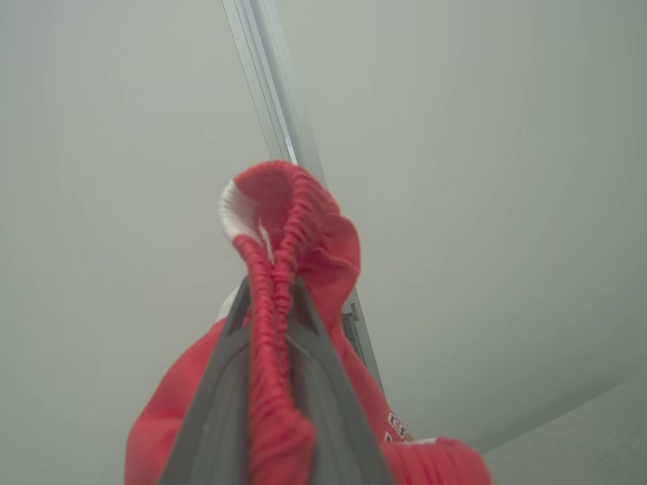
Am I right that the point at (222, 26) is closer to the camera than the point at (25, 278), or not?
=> no
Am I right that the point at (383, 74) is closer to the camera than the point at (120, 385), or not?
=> no
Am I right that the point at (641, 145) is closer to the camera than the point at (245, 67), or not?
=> no
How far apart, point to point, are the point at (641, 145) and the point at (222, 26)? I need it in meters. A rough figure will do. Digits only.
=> 0.84
